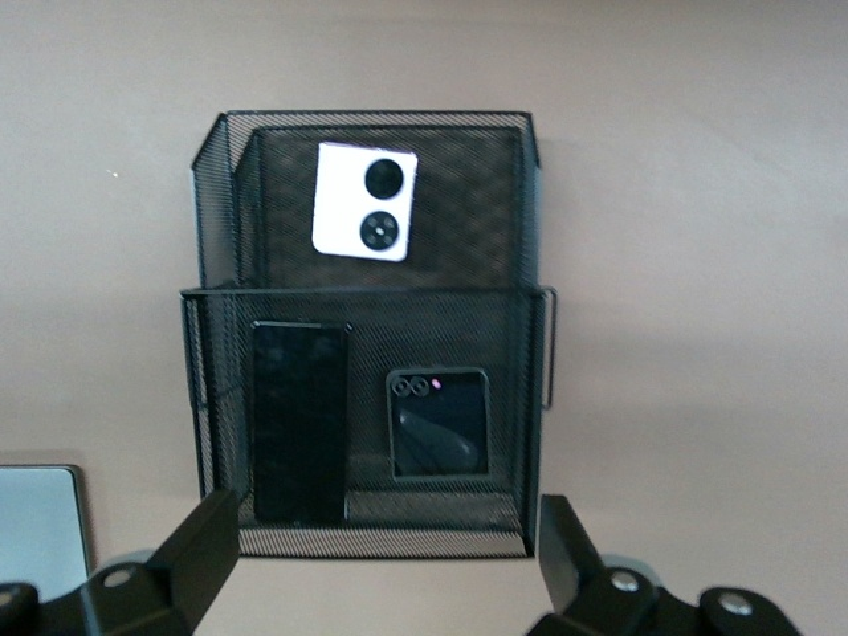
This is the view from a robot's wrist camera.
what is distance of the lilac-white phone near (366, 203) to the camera 39.9 centimetres
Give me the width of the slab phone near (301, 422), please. 7.1 centimetres
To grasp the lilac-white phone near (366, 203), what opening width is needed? 7.6 centimetres
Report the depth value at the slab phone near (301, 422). 37.1 centimetres
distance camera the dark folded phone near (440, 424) 36.8 centimetres
